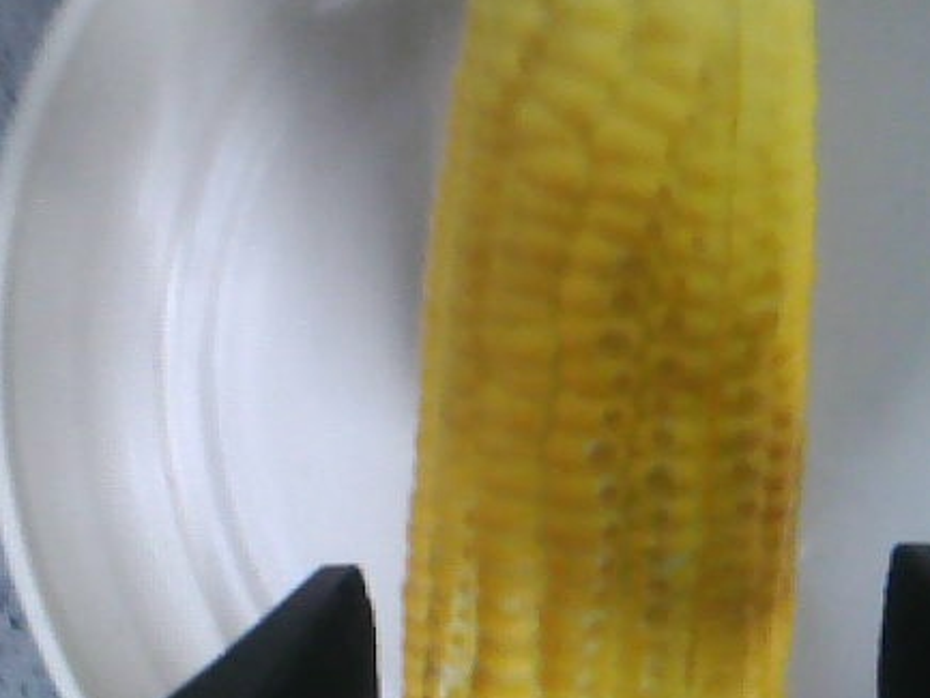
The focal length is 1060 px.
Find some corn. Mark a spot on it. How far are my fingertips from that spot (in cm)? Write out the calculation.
Where the fingertips would meet: at (628, 624), depth ≈ 12.0 cm
Corn: at (619, 273), depth ≈ 11.2 cm
Forward = object depth - fingertip depth = 11.2 - 12.0 = -0.8 cm
Right of the fingertips ≈ -0.1 cm
Down from the fingertips ≈ -3.9 cm
Distance = sqrt(forward^2 + right^2 + down^2) = sqrt((-0.8)^2 + (-0.1)^2 + (-3.9)^2) = 4.0 cm
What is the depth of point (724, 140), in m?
0.113
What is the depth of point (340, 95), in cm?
15.5
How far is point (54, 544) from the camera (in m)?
0.160
